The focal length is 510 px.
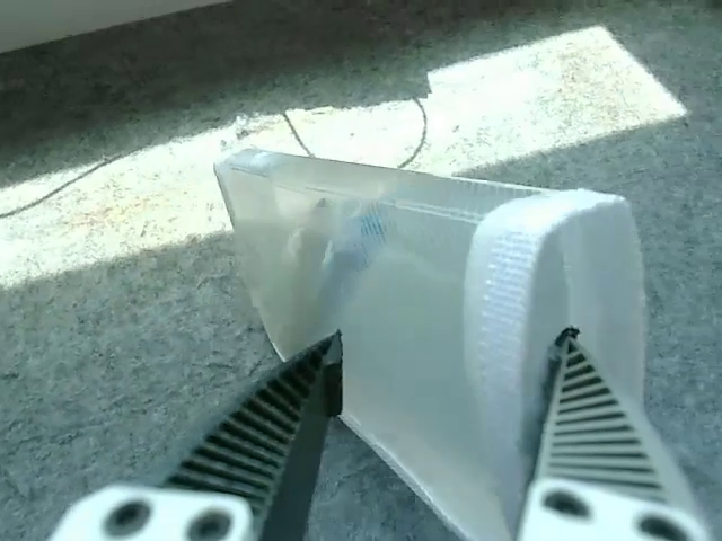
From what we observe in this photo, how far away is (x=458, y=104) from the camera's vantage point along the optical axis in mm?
380

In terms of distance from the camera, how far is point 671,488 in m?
0.072

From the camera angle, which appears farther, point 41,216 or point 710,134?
point 710,134

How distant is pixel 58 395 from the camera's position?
11.38 inches

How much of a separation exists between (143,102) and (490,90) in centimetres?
25.6

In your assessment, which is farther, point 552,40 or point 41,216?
point 552,40

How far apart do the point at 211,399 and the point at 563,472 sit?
246 millimetres

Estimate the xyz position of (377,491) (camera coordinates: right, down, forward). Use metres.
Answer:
(0.009, 0.119, 0.274)

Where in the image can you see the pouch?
[384, 306]

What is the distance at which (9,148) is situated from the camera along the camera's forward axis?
35.3cm

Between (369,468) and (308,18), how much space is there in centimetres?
33.9

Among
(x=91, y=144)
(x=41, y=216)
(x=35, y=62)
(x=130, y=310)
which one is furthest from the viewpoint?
(x=35, y=62)

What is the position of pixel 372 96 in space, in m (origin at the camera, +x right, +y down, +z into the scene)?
(0.009, -0.129, 0.381)

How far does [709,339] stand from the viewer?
0.314m

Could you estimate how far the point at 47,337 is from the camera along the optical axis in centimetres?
30.2

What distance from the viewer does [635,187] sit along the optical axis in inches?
14.01

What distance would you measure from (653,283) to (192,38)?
1.233 ft

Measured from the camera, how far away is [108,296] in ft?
1.026
